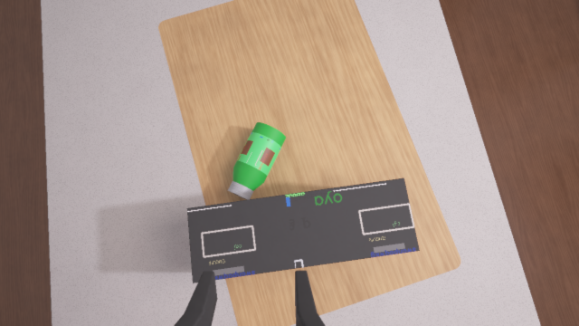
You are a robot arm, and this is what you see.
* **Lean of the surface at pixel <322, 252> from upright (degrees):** 90
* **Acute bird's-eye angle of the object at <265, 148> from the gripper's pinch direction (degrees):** 64
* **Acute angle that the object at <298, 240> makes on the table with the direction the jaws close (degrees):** 7
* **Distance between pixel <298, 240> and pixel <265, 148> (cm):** 14
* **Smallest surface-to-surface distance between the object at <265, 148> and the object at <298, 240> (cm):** 1
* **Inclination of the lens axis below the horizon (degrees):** 78
